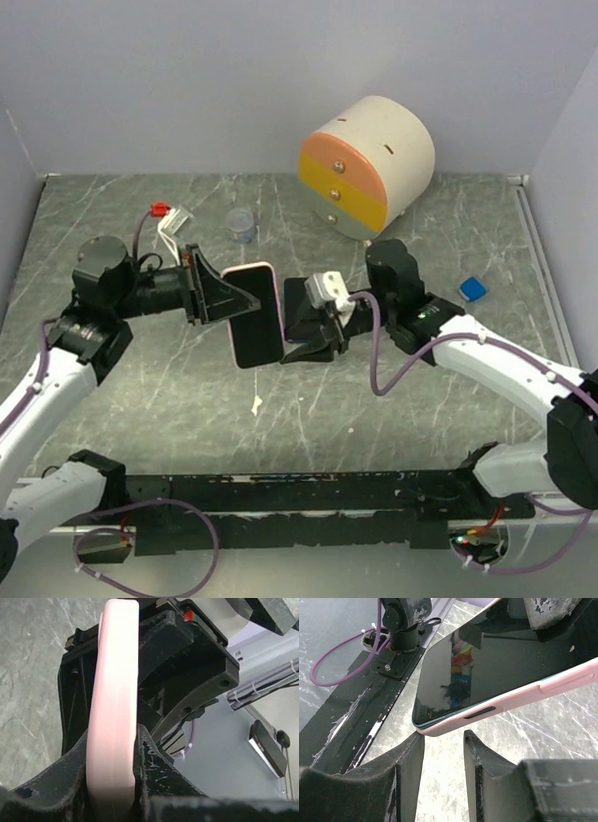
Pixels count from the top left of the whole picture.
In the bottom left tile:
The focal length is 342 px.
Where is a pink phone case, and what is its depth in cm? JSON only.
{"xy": [113, 679], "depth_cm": 9.3}
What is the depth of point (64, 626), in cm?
60.7
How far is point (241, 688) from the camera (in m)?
0.86
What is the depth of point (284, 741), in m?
1.02
